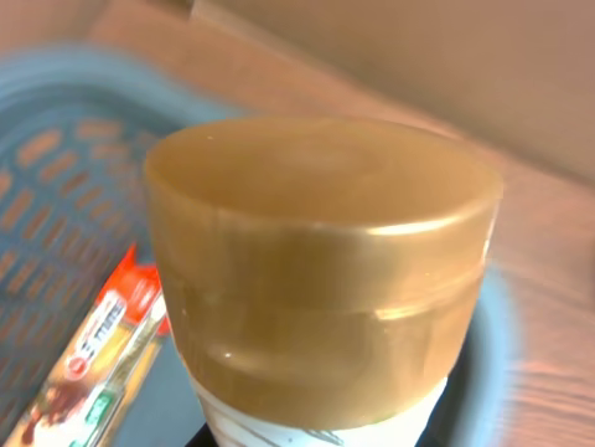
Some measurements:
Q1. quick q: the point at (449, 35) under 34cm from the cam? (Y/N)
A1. N

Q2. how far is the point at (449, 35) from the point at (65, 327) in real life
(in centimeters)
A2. Approximately 48.3cm.

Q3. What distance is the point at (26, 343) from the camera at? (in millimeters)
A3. Approximately 310mm.

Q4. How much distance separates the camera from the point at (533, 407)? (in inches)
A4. I'd say 17.9in.

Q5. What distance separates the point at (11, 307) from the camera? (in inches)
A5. The depth is 10.9in.

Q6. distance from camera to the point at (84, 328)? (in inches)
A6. The depth is 13.9in.

